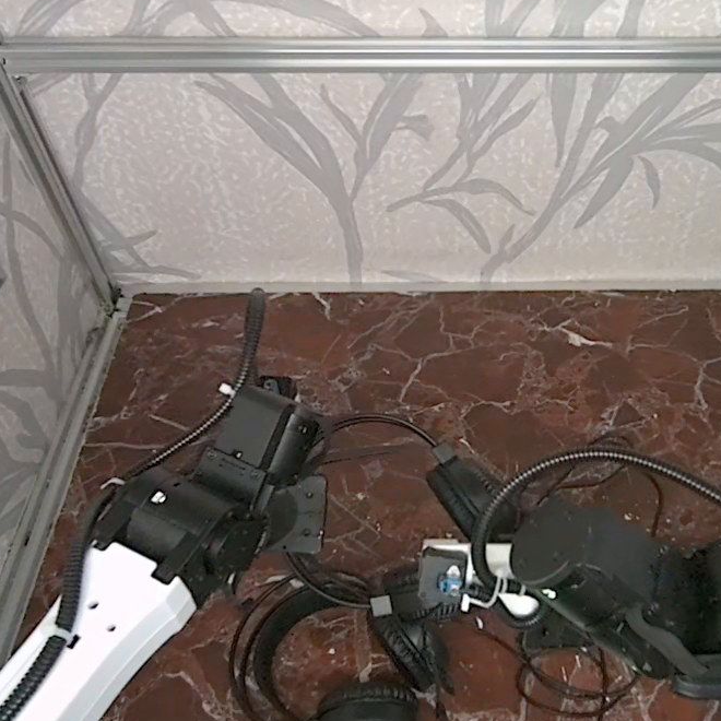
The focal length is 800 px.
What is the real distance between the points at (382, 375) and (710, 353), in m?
0.475
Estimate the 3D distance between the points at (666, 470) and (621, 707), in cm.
47.4
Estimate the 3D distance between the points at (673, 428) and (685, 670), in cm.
65.7
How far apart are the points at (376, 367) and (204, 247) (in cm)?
33.3
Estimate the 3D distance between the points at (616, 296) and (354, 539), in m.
0.553
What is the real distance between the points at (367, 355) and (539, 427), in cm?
27.1
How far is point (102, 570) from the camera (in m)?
0.479
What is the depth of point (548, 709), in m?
0.844
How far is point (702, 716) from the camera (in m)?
0.843
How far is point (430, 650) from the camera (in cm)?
79.2
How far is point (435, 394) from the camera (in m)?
1.115
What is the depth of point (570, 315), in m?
1.212
